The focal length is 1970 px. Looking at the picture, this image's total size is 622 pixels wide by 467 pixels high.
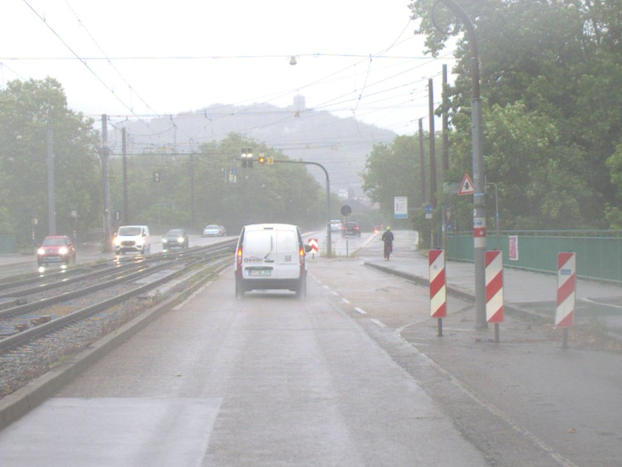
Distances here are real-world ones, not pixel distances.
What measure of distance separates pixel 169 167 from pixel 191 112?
0.93 metres

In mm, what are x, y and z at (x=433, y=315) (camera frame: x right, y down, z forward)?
(1826, 1211, 29312)

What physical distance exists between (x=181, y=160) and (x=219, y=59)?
5.63ft

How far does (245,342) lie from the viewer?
86.6 feet

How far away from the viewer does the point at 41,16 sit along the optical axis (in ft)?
102

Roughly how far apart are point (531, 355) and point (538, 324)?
7625 mm

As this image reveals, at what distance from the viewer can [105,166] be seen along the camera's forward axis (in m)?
31.3

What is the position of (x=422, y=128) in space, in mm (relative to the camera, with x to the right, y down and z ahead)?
(1538, -1443, 27250)

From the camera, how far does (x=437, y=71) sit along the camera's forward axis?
90.3ft

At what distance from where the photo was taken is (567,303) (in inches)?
1069

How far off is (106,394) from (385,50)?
35.2ft

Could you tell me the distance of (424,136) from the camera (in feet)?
90.6

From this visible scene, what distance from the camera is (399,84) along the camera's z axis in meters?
27.7

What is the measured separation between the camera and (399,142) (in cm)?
2784

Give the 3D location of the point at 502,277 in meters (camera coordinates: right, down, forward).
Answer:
(2.67, 0.62, 27.56)

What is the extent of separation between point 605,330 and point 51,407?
1388 centimetres

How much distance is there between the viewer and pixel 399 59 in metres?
27.9
